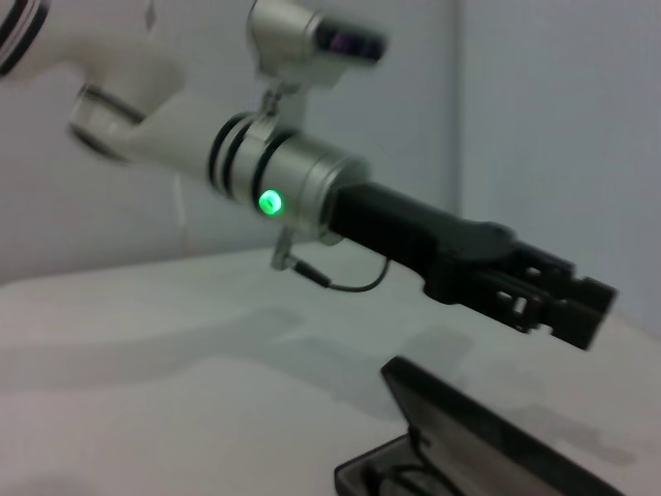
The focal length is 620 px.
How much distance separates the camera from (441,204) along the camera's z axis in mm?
824

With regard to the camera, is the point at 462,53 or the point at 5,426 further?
the point at 462,53

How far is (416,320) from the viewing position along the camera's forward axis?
0.589m

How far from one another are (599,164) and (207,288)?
41.7cm

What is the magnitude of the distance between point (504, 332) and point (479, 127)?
268 millimetres

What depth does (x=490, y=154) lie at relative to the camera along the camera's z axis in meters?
0.720

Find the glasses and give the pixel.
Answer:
[408,482]

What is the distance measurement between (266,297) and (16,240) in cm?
29.6

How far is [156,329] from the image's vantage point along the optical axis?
0.612 meters

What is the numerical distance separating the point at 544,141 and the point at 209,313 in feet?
1.244

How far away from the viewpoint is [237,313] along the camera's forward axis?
62.8cm

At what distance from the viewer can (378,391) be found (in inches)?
19.17

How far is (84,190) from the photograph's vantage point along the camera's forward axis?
2.322ft

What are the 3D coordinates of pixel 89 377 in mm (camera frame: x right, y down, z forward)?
(-212, 109, 538)

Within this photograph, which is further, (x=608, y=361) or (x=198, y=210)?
(x=198, y=210)

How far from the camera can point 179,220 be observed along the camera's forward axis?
2.469 feet

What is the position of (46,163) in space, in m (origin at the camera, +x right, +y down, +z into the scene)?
(-0.316, -0.094, 0.686)

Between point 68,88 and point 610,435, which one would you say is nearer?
point 610,435
